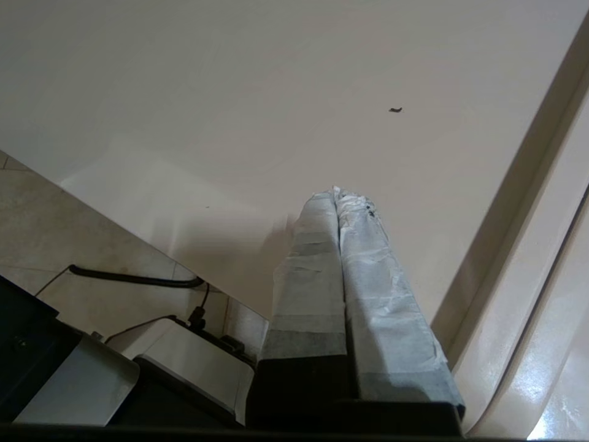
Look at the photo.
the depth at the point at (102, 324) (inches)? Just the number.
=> 43
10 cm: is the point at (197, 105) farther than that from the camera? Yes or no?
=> yes
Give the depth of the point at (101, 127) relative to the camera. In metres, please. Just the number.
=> 0.24
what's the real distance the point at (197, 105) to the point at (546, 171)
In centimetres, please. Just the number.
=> 18
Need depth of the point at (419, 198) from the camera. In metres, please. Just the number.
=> 0.19
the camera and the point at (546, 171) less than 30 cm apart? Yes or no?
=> yes
